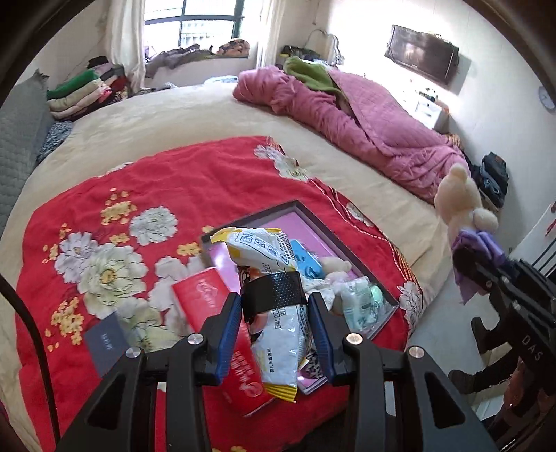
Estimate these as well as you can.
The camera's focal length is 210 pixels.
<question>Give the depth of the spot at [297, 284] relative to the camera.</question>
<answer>11.7 centimetres</answer>
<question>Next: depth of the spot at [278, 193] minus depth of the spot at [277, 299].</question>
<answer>39.4 centimetres</answer>
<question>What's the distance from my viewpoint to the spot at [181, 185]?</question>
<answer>48.5 centimetres</answer>
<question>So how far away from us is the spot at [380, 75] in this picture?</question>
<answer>156.8 centimetres</answer>
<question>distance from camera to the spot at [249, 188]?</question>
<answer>50.1 centimetres</answer>
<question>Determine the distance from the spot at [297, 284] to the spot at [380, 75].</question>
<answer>260.6 centimetres</answer>
